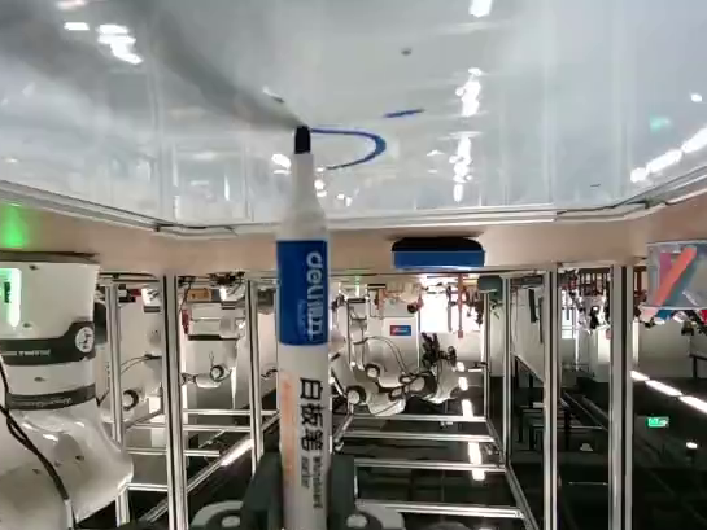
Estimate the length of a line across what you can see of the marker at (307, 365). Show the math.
Actual size ~ 1.3 cm
Endpoints: (279, 366), (327, 365)
Size in pixels = sqrt((327 - 279)**2 + (366 - 365)**2) = 48 px
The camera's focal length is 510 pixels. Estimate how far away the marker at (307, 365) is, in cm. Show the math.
Distance = focal length * actual size / size in pixels = 510 * 1.3 / 48 = 13.8 cm
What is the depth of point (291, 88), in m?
0.113
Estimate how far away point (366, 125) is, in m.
0.140
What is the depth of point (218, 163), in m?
0.181
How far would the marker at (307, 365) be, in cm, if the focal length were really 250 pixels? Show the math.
Distance = focal length * actual size / size in pixels = 250 * 1.3 / 48 = 6.8 cm
